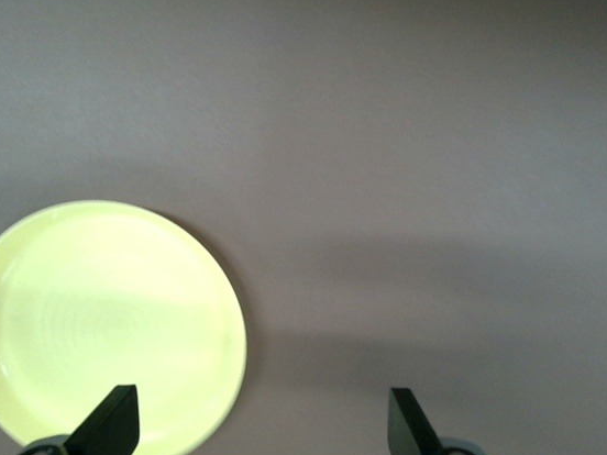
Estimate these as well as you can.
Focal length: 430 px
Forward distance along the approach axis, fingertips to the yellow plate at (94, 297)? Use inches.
Close to 4.9 inches.

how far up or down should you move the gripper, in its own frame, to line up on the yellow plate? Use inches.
Approximately 0.4 inches up.

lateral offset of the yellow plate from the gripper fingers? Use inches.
Just about 4.9 inches left.

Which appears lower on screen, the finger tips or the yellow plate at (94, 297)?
In the 2D image, the finger tips appear lower than the yellow plate at (94, 297).

